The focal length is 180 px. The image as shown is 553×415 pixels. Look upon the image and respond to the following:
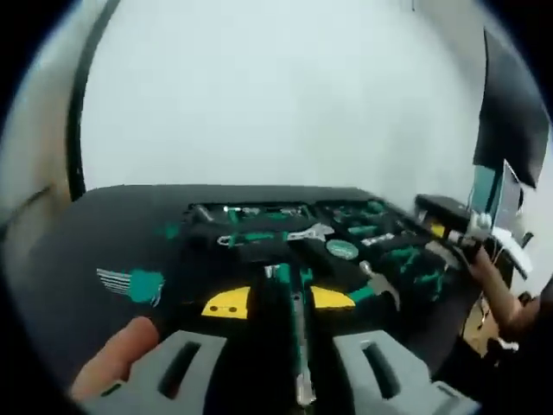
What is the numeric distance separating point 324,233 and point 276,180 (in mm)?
396

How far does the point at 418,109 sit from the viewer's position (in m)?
0.746

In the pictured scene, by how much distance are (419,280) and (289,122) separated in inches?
23.31

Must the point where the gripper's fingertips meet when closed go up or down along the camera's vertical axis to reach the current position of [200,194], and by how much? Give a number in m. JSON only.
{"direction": "up", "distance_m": 0.087}

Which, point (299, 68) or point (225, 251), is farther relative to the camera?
point (299, 68)

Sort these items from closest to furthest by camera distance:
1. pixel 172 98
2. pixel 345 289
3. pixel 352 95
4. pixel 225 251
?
pixel 345 289 → pixel 225 251 → pixel 172 98 → pixel 352 95

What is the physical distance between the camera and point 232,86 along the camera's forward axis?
47.2 cm

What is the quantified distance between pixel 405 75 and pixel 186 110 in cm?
107.5

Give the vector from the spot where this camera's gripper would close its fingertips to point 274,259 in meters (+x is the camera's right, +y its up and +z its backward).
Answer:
(-0.005, -0.018, -0.109)

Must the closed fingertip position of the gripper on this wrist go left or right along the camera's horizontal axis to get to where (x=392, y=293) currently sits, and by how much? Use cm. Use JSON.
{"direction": "right", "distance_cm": 15.2}

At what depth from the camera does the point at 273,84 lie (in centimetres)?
51.0

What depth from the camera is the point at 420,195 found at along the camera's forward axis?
42.69 inches

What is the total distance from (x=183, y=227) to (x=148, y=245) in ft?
0.242

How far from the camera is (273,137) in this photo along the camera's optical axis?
23.60 inches

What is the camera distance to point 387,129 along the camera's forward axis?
0.740m

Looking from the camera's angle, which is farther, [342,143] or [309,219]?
[342,143]

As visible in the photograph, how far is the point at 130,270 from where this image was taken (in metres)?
0.186

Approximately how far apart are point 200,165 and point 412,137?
3.677ft

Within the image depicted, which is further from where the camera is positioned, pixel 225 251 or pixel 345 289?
pixel 225 251

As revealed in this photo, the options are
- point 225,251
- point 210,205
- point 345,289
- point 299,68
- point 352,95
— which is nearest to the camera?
point 345,289

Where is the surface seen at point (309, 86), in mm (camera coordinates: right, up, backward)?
(107, 434, -548)

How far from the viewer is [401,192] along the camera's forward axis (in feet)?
3.249

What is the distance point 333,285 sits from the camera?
0.640 feet

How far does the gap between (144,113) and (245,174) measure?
418 mm

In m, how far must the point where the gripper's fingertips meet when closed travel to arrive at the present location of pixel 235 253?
0.123

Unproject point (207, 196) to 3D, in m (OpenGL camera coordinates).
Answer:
(-0.195, 0.028, -0.469)

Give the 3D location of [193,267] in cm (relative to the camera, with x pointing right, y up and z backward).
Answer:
(-10.3, -7.2, -19.4)
